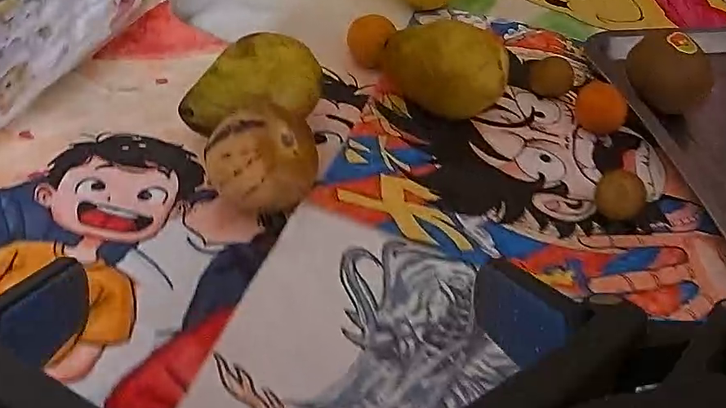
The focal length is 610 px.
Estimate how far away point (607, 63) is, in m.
0.385
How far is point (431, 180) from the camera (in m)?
0.292
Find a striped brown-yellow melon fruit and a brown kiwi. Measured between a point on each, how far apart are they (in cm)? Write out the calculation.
Striped brown-yellow melon fruit: pixel (260, 160), depth ≈ 24.7 cm
Brown kiwi: pixel (668, 68), depth ≈ 32.9 cm
Offset in the image plane ≈ 26.0 cm
Depth offset = 32.9 - 24.7 = 8.2 cm
Total distance = sqrt(offset in the image plane^2 + depth offset^2) = sqrt(26.0^2 + 8.2^2) = 27.3 cm
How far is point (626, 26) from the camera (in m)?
0.457
